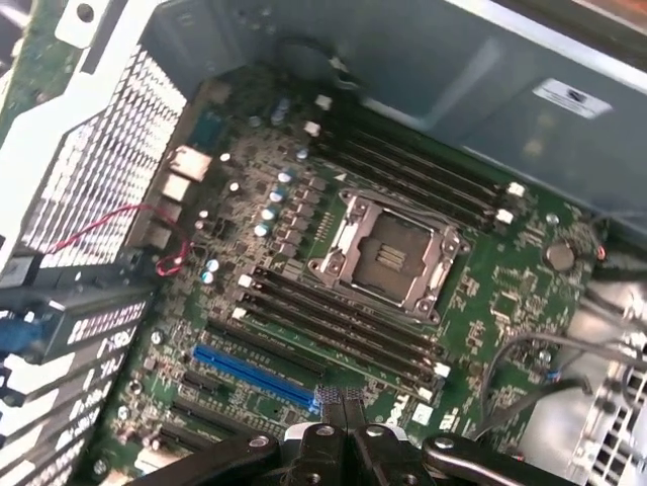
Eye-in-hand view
How far are the surface at (77,155) and the surface at (511,379) from each other?
A) 0.305 meters
B) 0.622 meters
A)
Under 0.09 meters from the camera, the surface at (125,169)?
A) Yes
B) No
B)
camera to the surface at (77,155) distance pls
A) 0.172 meters
B) 0.269 meters
A)
Camera distance of the surface at (380,320)?
A) 0.194 meters
B) 0.285 meters
B)
Judge whether the surface at (511,379) lies more than 0.67 meters away from the camera.
A) No
B) Yes
A)
